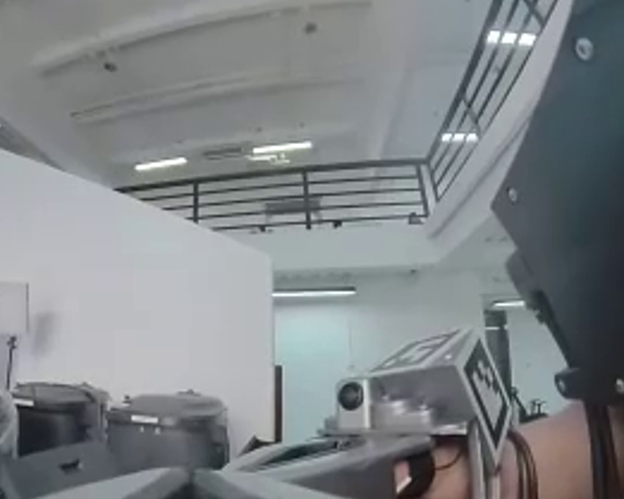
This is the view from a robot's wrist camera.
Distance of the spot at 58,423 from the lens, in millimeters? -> 1674 mm
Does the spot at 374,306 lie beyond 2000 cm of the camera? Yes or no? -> no
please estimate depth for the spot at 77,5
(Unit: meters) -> 4.812 m
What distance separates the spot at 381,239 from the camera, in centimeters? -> 505.3 cm
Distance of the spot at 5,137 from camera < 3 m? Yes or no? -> no
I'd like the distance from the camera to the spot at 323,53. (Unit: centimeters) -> 675.6 cm
